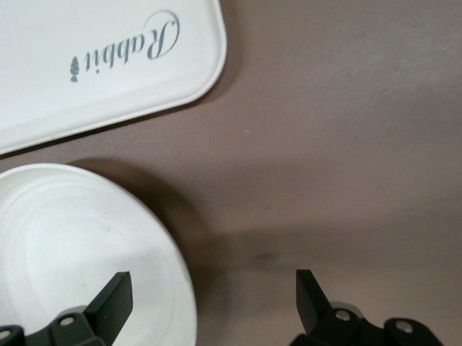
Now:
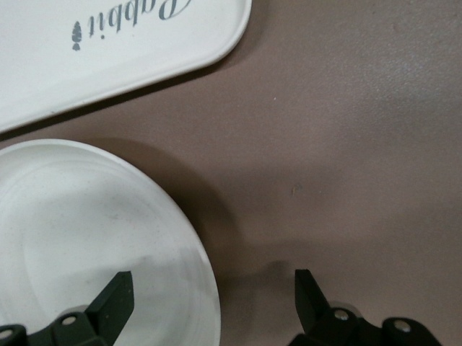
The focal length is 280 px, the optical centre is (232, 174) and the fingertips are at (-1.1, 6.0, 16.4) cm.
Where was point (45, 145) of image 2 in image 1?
[44, 168]
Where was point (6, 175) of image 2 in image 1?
[10, 190]
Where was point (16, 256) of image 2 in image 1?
[19, 261]
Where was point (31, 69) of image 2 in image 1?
[33, 96]
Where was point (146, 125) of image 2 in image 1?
[134, 150]
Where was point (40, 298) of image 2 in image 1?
[40, 298]
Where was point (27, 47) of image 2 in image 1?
[30, 77]
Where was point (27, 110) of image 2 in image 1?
[29, 133]
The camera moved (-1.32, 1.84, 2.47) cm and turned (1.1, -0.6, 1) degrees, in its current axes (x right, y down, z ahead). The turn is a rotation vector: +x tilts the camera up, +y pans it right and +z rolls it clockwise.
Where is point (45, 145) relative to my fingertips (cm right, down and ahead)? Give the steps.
In image 1: (44, 168)
Lens distortion: small
Corrected for the turn = (44, 168) rotated by (-1.1, 0.6, -1) degrees = (48, 177)
Parallax in y = 177 - 145 = 32 px
Pixels from centre = 177 - 174 = 3 px
Depth = (focal length · move down - pixels from centre · move ahead) / parallax = (280 · 1.84 - 3 · 2.47) / 32 = (515.2 - 7.41) / 32 = 507.79 / 32 = 15.9 cm
Right of the camera ≈ -10.8 cm
Down from the camera ≈ -1.6 cm
Offset = (right, down, depth) - fingertips = (-10.8, -1.6, 15.9) - (-1.1, 6.0, 16.4) = (-9.7, -7.6, -0.5) cm
Between the fingers? no
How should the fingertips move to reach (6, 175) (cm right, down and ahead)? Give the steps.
In image 1: (10, 190)
Lens distortion: small
Corrected for the turn = (10, 190) rotated by (-1.1, 0.6, -1) degrees = (15, 199)
Parallax in y = 199 - 175 = 24 px
Pixels from centre = 199 - 174 = 25 px
Depth = (focal length · move down - pixels from centre · move ahead) / parallax = (280 · 1.84 - 25 · 2.47) / 24 = (515.2 - 61.75) / 24 = 453.45 / 24 = 18.9 cm
Right of the camera ≈ -15.5 cm
Down from the camera ≈ 0.1 cm
Offset = (right, down, depth) - fingertips = (-15.5, 0.1, 18.9) - (-1.1, 6.0, 16.4) = (-14.4, -5.9, 2.5) cm
Between the fingers? no
